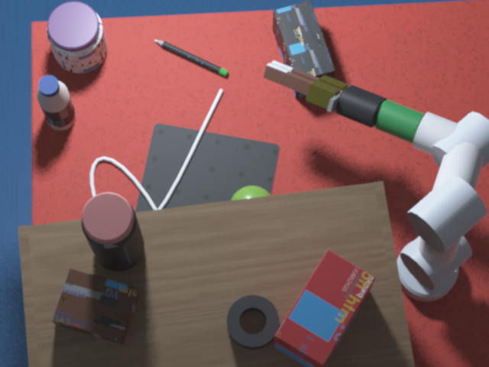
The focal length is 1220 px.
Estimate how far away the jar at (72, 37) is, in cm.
187.5
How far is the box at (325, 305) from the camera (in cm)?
142.0
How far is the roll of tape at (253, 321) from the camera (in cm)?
142.3
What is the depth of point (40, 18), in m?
2.951
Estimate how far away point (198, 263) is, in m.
1.484
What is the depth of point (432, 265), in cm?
171.2
